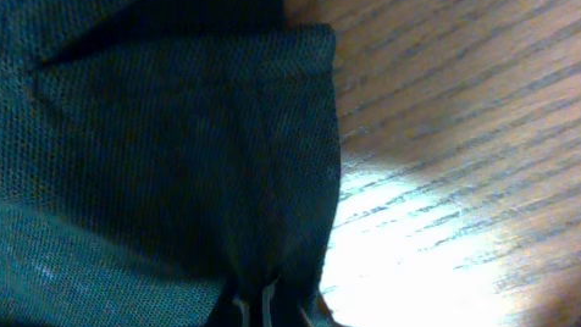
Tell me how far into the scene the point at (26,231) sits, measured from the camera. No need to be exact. about 8 cm
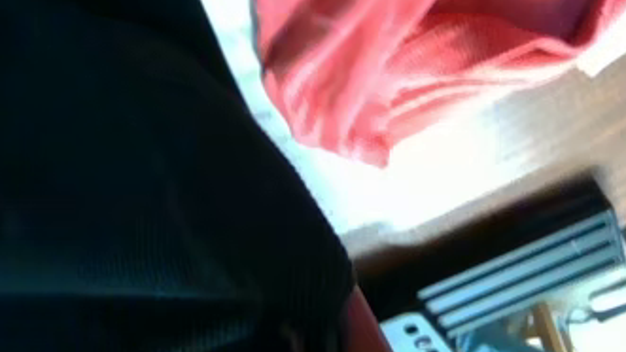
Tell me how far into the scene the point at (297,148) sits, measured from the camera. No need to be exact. about 25 cm
